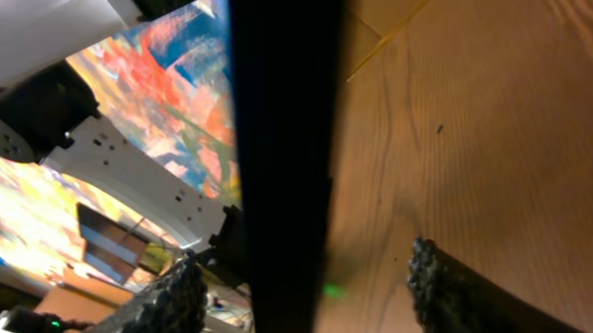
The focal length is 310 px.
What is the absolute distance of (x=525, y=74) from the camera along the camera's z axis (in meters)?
0.309

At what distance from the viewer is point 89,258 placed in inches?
82.53

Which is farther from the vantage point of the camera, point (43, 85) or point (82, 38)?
point (43, 85)

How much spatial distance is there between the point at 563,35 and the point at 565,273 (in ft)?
0.772

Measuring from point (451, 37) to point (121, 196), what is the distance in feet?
1.672

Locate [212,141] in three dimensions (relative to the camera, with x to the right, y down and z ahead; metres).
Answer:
(-0.320, -0.096, 1.173)

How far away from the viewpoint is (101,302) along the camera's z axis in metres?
3.703

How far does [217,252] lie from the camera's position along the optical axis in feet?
1.274

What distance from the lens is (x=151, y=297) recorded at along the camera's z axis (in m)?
0.073

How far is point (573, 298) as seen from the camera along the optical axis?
187mm

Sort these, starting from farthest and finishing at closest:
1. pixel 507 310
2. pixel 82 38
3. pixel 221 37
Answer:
1. pixel 221 37
2. pixel 82 38
3. pixel 507 310

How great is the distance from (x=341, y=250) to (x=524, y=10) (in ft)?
1.226

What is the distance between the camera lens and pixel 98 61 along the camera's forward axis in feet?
3.319

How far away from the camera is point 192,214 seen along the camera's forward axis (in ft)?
1.230

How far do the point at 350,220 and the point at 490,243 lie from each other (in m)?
0.218

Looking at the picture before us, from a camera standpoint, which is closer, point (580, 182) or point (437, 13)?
point (580, 182)

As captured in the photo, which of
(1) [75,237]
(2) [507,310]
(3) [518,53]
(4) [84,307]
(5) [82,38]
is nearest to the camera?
(2) [507,310]

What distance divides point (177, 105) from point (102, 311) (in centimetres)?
380.5

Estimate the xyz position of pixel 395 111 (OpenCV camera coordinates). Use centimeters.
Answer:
(16.4, -9.2, 50.7)

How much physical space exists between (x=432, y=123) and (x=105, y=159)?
394mm

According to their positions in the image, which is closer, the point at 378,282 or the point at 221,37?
the point at 378,282

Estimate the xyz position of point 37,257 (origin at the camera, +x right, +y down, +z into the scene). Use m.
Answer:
(-2.612, 0.922, 3.074)

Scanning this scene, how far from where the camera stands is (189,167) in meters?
1.330
